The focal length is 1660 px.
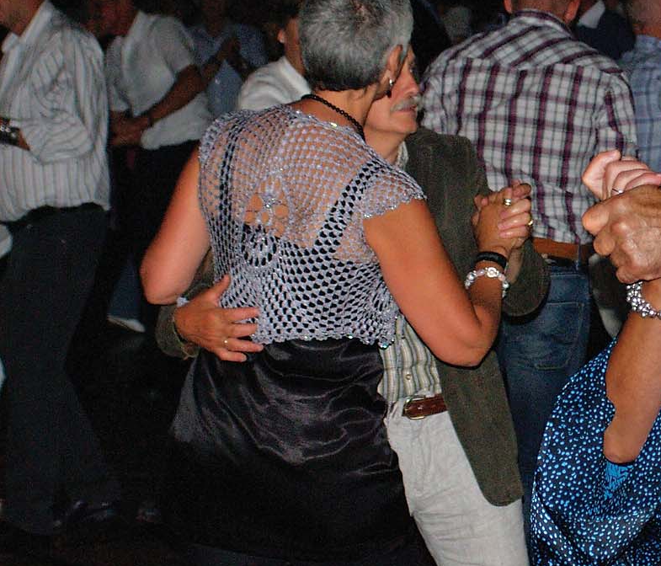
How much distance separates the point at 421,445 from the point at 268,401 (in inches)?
21.7

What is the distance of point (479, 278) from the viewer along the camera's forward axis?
9.75 feet

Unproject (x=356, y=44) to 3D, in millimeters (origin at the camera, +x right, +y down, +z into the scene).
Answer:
(44, -402, 2790)

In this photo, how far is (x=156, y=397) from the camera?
7727 mm

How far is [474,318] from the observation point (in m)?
2.76

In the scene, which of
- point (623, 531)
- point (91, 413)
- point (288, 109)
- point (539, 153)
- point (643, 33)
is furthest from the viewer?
point (91, 413)

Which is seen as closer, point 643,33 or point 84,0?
point 643,33

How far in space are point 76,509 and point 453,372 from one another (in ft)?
8.73

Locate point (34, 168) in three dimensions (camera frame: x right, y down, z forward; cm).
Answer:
(-93, -36, 522)

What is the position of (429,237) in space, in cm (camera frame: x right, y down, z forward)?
(16, -7, 270)

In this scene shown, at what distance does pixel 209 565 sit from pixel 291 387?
0.32 meters

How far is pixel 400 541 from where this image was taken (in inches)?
108

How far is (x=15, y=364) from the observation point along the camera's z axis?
5.25 meters

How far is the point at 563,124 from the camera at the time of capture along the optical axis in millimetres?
4588

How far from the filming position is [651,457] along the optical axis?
2.25 meters

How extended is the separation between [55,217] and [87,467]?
2.76 ft

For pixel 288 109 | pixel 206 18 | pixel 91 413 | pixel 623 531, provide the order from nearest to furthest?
pixel 623 531 → pixel 288 109 → pixel 91 413 → pixel 206 18

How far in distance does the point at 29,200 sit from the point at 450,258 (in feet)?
8.11

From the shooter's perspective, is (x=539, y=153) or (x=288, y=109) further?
(x=539, y=153)

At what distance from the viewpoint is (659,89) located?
18.0ft

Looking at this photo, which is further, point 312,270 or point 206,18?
point 206,18

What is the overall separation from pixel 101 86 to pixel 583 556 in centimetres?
344

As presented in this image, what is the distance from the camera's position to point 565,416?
2.39m
